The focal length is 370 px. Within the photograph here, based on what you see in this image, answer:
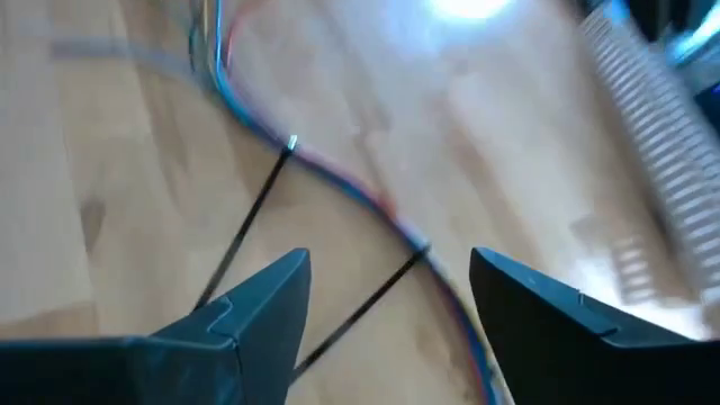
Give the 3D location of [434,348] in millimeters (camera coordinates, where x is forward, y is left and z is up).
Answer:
(230, -47, -92)

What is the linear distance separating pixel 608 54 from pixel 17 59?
611 millimetres

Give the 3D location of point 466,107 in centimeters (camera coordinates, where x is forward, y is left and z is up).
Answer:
(34.9, -10.2, 9.3)

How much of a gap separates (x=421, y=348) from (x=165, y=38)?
278 millimetres

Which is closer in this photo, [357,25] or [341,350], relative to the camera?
[341,350]

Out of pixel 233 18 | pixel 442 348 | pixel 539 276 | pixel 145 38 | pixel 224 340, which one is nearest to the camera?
pixel 224 340

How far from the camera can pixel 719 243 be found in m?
0.372

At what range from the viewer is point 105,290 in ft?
0.592

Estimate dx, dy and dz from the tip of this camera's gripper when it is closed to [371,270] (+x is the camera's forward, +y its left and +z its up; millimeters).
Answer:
(129, 3, -25)

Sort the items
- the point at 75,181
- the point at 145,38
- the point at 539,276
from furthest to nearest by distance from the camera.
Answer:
1. the point at 145,38
2. the point at 75,181
3. the point at 539,276

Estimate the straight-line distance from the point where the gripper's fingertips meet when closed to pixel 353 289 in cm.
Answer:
12.5

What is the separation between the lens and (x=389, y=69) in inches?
13.18

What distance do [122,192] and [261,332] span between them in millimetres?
185

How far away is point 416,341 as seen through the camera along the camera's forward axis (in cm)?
22.7

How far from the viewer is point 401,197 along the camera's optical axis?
0.273 m

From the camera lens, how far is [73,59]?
0.752ft

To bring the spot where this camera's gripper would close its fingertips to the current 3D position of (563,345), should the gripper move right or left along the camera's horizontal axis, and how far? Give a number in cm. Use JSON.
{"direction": "right", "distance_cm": 2.6}

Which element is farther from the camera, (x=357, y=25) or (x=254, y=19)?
(x=357, y=25)

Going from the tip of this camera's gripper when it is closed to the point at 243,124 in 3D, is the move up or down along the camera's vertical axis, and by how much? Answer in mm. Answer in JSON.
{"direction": "up", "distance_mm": 74}

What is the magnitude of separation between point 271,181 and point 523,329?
0.634 feet

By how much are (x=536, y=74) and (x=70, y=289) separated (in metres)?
0.469

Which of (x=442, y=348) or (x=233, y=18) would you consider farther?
(x=233, y=18)

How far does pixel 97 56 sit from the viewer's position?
0.773 feet

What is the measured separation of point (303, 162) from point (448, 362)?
0.536 ft

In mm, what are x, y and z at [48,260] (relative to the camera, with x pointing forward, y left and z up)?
(178, 154, -28)

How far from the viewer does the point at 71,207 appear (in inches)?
7.55

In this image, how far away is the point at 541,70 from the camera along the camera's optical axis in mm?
434
